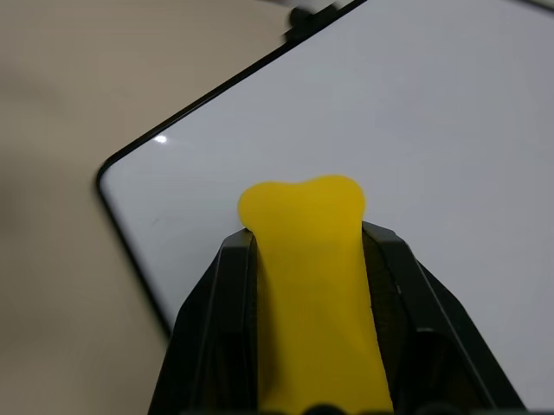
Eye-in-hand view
(1) For pixel (273, 371) and pixel (198, 121), whose distance to the camera is larger?
Solution: pixel (198, 121)
(2) the depth at pixel (286, 234)? Report lengths in cm.
Solution: 9.6
(3) Quick check: how far is pixel (198, 121) from pixel (309, 272)? Report lengths in cm.
Solution: 9.4
